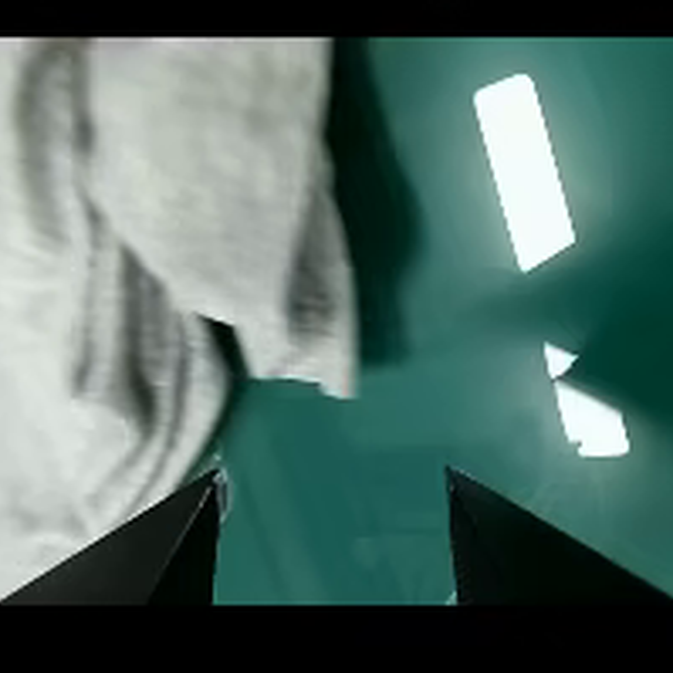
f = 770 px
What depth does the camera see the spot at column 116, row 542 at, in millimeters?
Somewhere near 125 mm.
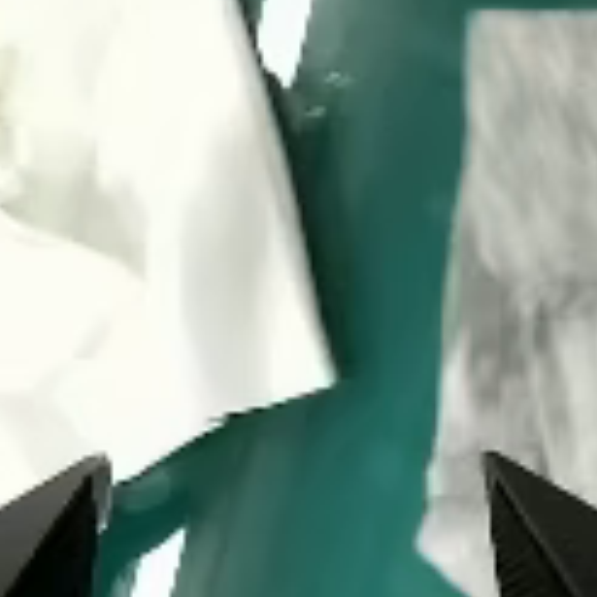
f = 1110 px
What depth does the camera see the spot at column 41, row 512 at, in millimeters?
Somewhere near 140 mm.
